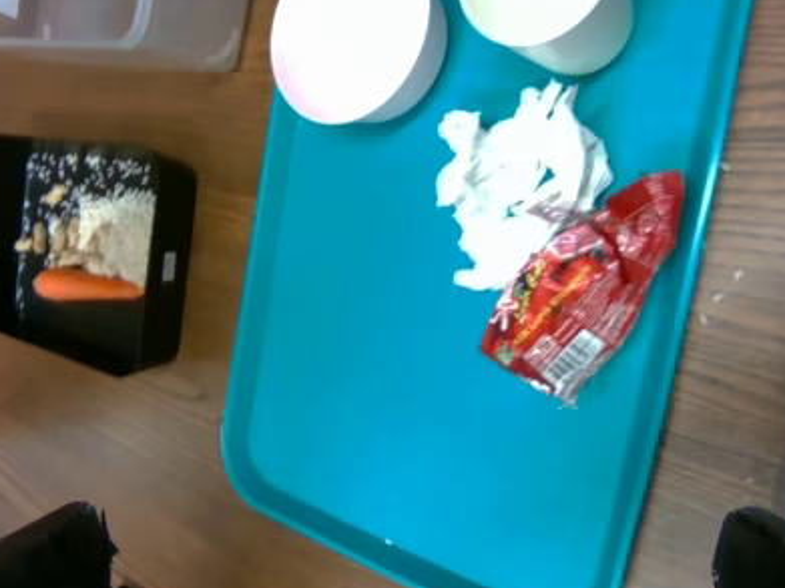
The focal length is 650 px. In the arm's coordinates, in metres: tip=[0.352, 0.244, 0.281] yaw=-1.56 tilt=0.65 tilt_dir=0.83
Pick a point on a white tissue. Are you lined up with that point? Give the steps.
White tissue: pixel (494, 183)
Spot straight below the gripper: (674, 371)
Offset right in the picture ≈ -0.094 m
Offset up in the picture ≈ 0.102 m
Picture right, in the arm's axes = (cos(yaw), sin(yaw)) = (cos(-1.56), sin(-1.56)) = (0.011, -1.000)
Picture up, in the arm's axes = (-sin(yaw), cos(yaw)) = (1.000, 0.011)
Move = offset right × picture right + offset up × picture up = -0.094 × (0.011, -1.000) + 0.102 × (1.000, 0.011) = (0.101, 0.095) m
Goal = tip + move = (0.352, 0.244) + (0.101, 0.095) = (0.453, 0.339) m
Length of the move = √(0.101² + 0.095²) = 0.139 m
Lined up (within 0.02 m)? 0.139 ≥ 0.02, so no
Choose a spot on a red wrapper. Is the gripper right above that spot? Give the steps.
Red wrapper: pixel (567, 312)
Spot straight below the gripper: (674, 371)
Offset right in the picture ≈ -0.052 m
Offset up in the picture ≈ 0.031 m
Picture right, in the arm's axes = (cos(yaw), sin(yaw)) = (cos(-1.56), sin(-1.56)) = (0.011, -1.000)
Picture up, in the arm's axes = (-sin(yaw), cos(yaw)) = (1.000, 0.011)
Move = offset right × picture right + offset up × picture up = -0.052 × (0.011, -1.000) + 0.031 × (1.000, 0.011) = (0.030, 0.052) m
Goal = tip + move = (0.352, 0.244) + (0.030, 0.052) = (0.382, 0.296) m
Length of the move = √(0.030² + 0.052²) = 0.060 m
Lined up (within 0.02 m)? 0.060 ≥ 0.02, so no
